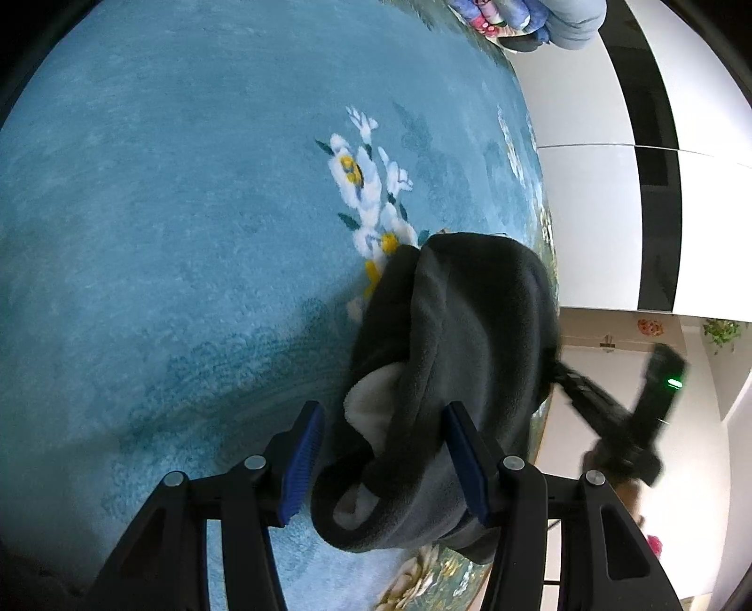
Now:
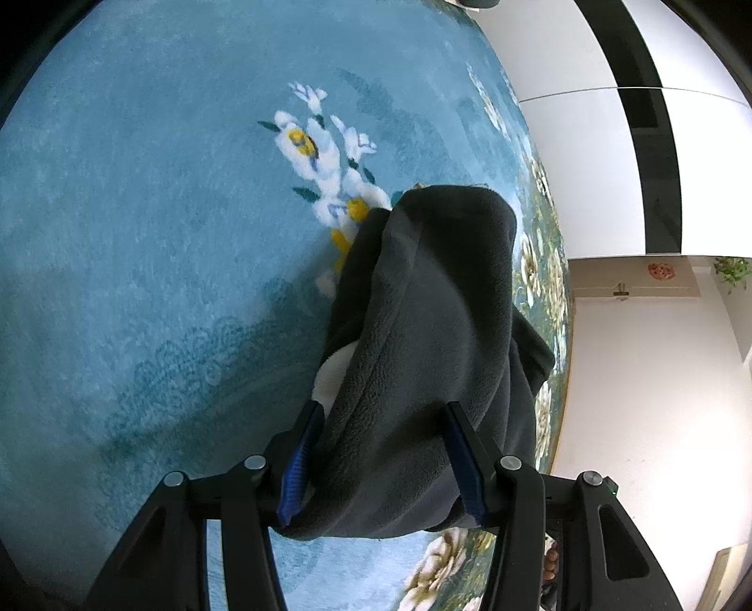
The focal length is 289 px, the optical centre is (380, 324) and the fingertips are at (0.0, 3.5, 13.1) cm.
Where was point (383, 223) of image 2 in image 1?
[414, 259]
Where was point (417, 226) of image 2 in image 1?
[445, 268]
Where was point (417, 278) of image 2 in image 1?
[449, 314]
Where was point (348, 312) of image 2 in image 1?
[377, 338]
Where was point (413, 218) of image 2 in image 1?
[441, 260]
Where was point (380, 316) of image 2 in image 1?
[427, 344]
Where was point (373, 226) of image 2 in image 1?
[402, 262]
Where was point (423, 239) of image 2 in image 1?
[451, 281]
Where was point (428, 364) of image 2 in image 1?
[460, 390]
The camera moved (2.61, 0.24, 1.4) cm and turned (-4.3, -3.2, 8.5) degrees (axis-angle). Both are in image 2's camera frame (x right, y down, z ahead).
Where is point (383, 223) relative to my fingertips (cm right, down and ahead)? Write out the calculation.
Same point in image 1: (414, 259)
Lens distortion: small
Without the rotation = (414, 259) rotated by (4.3, 3.2, -8.5) degrees = (419, 230)
Disparity in x = 419 − 383 = 36 px
Pixels from centre = 419 − 380 = 39 px
Depth = (focal length × move right − pixels from centre × move ahead) ÷ disparity = (289 × 2.61 − 39 × 1.4) ÷ 36 = (754.29 − 54.6) ÷ 36 = 699.69 ÷ 36 = 19.4 cm
Right of the camera ≈ 0.2 cm
Down from the camera ≈ -7.1 cm
Offset = (right, down, depth) − fingertips = (0.2, -7.1, 19.4) − (0.0, 3.5, 13.1) = (0.2, -10.6, 6.3) cm
Is that point where the fingertips would close? no
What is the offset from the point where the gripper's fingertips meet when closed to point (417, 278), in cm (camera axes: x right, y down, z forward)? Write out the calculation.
Same point in image 1: (449, 314)
Lens distortion: small
Without the rotation = (449, 314) rotated by (4.3, 3.2, -8.5) degrees = (463, 280)
Disparity in x = 463 − 417 = 46 px
Pixels from centre = 463 − 380 = 83 px
Depth = (focal length × move right − pixels from centre × move ahead) ÷ disparity = (289 × 2.61 − 83 × 1.4) ÷ 46 = (754.29 − 116.2) ÷ 46 = 638.09 ÷ 46 = 13.9 cm
Right of the camera = (x − centre x) × depth ÷ focal length = (417 − 380) × 13.9 ÷ 289 = 1.8 cm
Down from the camera = (y − centre y) × depth ÷ focal length = (278 − 324) × 13.9 ÷ 289 = -2.2 cm
Offset = (right, down, depth) − fingertips = (1.8, -2.2, 13.9) − (0.0, 3.5, 13.1) = (1.8, -5.7, 0.8) cm
Is that point where the fingertips would close? no
